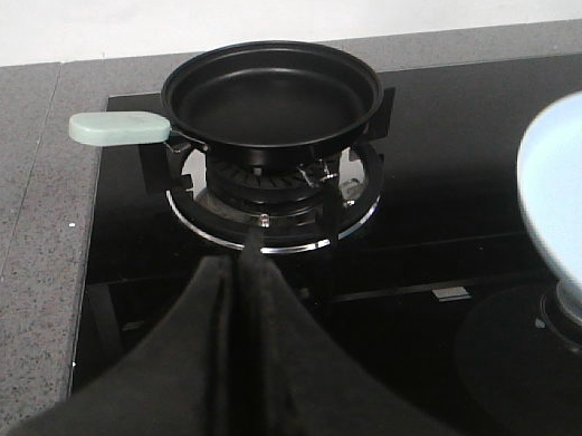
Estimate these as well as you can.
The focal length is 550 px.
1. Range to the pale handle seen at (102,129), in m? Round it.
0.31 m
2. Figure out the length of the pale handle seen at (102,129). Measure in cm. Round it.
6 cm
